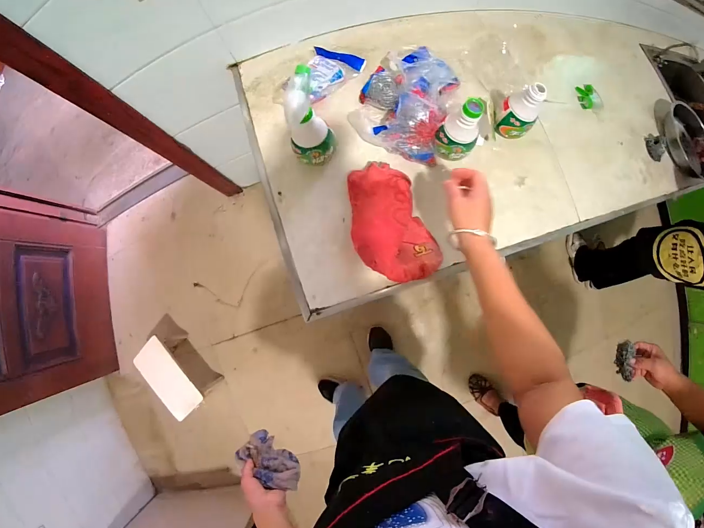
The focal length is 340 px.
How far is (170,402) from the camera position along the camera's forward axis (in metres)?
1.096

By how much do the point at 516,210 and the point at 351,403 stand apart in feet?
2.645

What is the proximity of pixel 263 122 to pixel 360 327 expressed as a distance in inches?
36.95

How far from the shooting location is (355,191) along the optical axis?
23.82 inches

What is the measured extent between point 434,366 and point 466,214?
1.109 metres

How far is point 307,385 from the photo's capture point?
1.333 meters

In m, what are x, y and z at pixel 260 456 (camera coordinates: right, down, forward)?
(-0.172, 0.347, 0.526)

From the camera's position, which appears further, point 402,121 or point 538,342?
point 402,121

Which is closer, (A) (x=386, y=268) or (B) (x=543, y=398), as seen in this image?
(B) (x=543, y=398)

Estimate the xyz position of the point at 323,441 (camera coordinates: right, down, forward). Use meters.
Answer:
(-0.128, 0.755, 1.299)

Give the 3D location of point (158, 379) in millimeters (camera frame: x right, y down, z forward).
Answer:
(-763, 428, 1098)

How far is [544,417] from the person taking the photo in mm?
302

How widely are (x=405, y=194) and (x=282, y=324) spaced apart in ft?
3.133

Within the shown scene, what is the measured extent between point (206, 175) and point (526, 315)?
1.093 metres

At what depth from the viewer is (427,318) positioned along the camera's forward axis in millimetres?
1387

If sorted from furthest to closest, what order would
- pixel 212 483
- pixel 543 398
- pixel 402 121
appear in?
pixel 212 483 > pixel 402 121 > pixel 543 398

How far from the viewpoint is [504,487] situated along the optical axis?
19.3 centimetres

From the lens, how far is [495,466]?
22.4 cm

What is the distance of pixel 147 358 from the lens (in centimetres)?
110.3

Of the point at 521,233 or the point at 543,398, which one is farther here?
the point at 521,233

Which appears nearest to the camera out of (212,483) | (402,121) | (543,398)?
(543,398)

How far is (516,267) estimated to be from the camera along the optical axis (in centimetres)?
129.0

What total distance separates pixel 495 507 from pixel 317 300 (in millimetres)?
471
